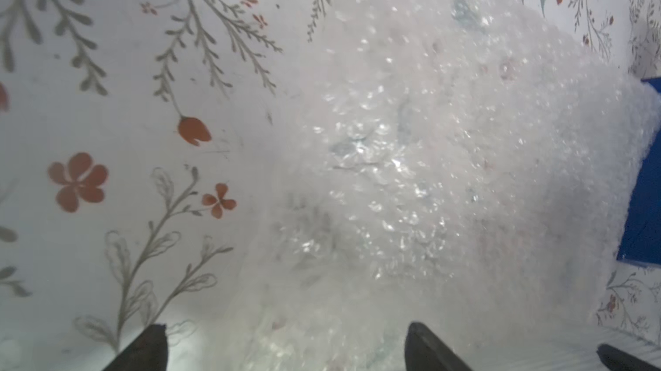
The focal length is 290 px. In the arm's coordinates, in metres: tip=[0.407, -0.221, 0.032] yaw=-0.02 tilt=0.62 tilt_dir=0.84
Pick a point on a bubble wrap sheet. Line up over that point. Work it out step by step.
Bubble wrap sheet: at (467, 137)
Going straight down, the gripper lands at: (271, 307)
Offset right in the image: about 0.113 m
Offset up in the image: about 0.067 m
Image right, in the arm's axes = (cos(yaw), sin(yaw)) = (cos(-0.02), sin(-0.02)) = (1.000, -0.020)
Image up, in the arm's axes = (-sin(yaw), cos(yaw)) = (0.020, 1.000)
Move = offset right * image right + offset up * image up = 0.113 * (1.000, -0.020) + 0.067 * (0.020, 1.000) = (0.114, 0.065) m
New position = tip + move = (0.407, -0.221) + (0.114, 0.065) = (0.521, -0.156) m
Distance to move = sqrt(0.114^2 + 0.065^2) = 0.131 m
Lined up already (within 0.02 m)? 0.131 >= 0.02, so no
